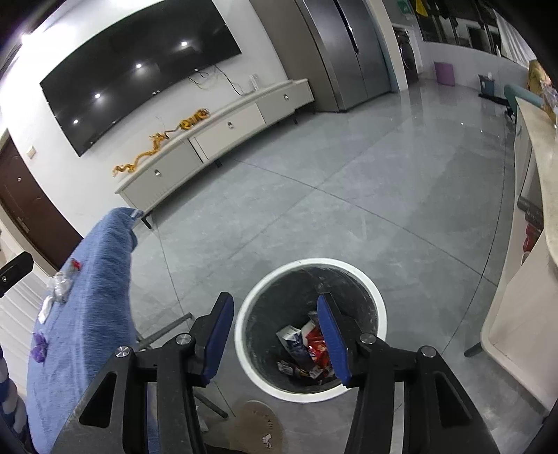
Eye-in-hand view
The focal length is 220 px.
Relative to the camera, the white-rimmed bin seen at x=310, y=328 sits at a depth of 45 centimeters.
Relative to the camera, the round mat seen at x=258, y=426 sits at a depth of 37 centimeters.
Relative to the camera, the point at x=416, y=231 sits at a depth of 63 centimeters.
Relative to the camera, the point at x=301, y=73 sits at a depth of 151 centimeters.
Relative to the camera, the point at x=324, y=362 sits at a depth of 37 centimeters.
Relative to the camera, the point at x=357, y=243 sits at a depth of 69 centimeters.
